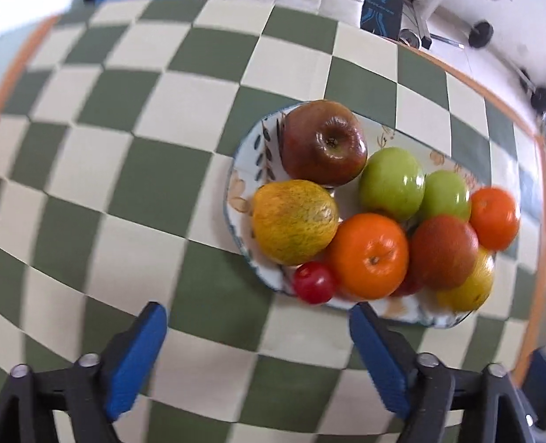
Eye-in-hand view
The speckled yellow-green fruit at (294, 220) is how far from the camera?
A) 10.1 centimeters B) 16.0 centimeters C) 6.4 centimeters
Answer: B)
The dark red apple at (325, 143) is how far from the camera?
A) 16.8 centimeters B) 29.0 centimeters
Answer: A)
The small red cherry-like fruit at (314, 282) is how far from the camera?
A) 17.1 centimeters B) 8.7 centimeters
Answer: A)
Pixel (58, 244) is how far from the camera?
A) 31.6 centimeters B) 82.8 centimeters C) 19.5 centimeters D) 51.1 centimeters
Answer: C)
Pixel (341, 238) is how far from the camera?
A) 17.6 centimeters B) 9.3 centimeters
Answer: A)
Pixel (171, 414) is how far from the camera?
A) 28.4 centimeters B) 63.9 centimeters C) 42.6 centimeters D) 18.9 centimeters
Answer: D)
